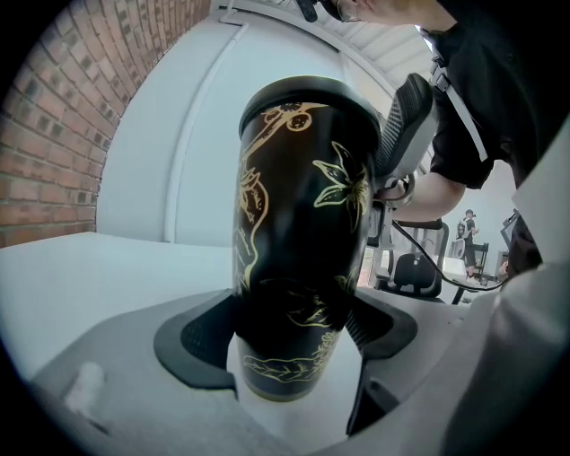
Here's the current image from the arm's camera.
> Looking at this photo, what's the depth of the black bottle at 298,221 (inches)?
about 2.6 in
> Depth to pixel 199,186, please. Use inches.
about 18.8 in
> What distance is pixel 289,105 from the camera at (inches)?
about 2.3 in
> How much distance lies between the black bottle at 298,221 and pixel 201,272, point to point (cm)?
about 47.1 cm
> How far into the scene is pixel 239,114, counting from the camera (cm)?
about 49.6 cm
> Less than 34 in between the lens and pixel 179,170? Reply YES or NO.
YES
